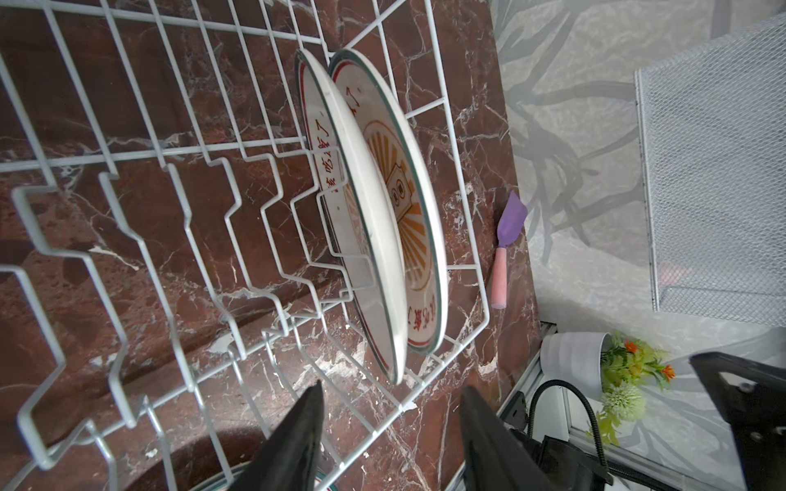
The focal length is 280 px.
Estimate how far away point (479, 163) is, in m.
0.477
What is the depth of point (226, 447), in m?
0.226
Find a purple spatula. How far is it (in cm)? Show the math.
Pixel: (511, 222)
Edge pixels: (492, 307), (517, 196)
Size in pixels = sqrt((517 - 492)^2 + (307 - 196)^2) = 114 px
True size: about 20.2 cm
Distance = focal length * true size / size in pixels = 280 * 20.2 / 114 = 49.6 cm
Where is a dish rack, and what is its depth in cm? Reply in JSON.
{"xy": [88, 433], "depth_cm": 17.7}
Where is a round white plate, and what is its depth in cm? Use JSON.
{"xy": [432, 292], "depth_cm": 14.2}
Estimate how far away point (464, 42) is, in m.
0.453
